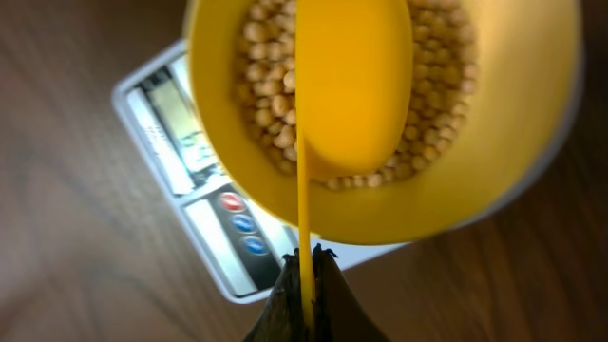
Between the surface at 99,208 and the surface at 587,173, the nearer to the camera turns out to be the surface at 587,173.
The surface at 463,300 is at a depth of 19.4 cm.
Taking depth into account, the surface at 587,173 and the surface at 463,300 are 10.2 cm apart.
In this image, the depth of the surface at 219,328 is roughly 21.6 cm.
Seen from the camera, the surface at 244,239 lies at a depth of 18.1 cm.
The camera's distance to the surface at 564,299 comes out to 18.7 cm.
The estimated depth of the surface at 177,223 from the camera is 20.4 cm.
